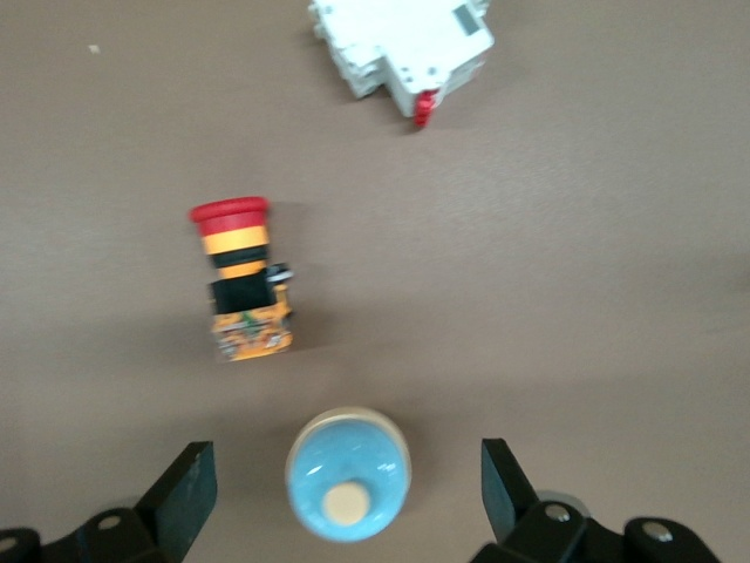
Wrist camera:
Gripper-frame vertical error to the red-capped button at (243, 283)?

up: 5.4 centimetres

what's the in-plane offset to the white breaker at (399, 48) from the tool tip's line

right: 2.1 centimetres, up: 16.0 centimetres

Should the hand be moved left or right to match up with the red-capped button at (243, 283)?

left

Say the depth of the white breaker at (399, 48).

20.5 centimetres

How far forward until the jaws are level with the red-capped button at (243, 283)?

5.7 centimetres

